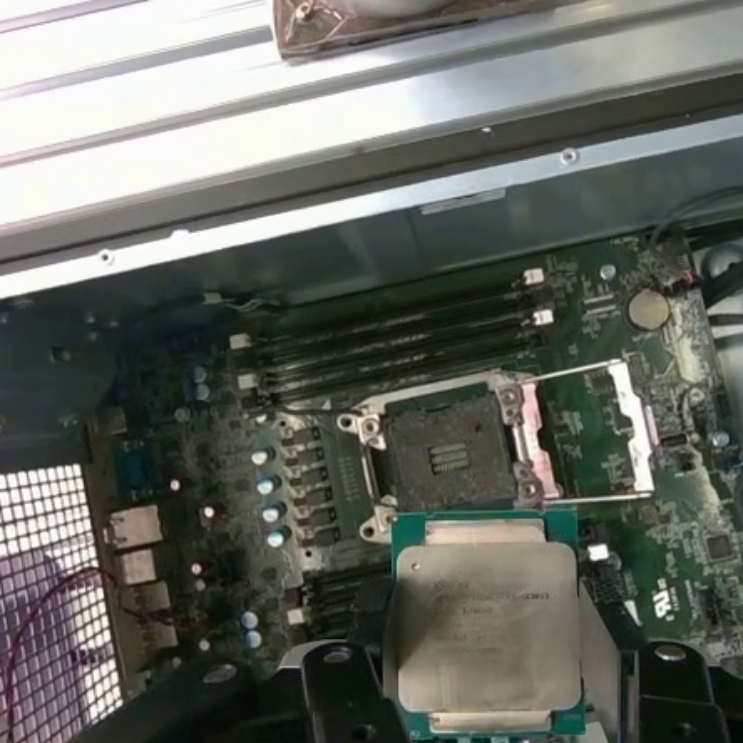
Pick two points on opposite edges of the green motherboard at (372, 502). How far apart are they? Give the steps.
Actual size ≈ 28.5 cm
Endpoints: (163, 534), (737, 448)
Size in the image = √((737 - 163)² + (534 - 448)²) = 580 px
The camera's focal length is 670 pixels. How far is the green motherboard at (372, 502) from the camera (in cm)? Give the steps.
Distance = focal length × actual size / size in the image = 670 × 28.5 / 580 = 32.9 cm
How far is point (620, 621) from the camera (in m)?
0.13
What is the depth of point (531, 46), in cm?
37.3
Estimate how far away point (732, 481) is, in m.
0.33
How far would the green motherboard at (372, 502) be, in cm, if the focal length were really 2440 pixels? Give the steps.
Distance = focal length × actual size / size in the image = 2440 × 28.5 / 580 = 119.9 cm
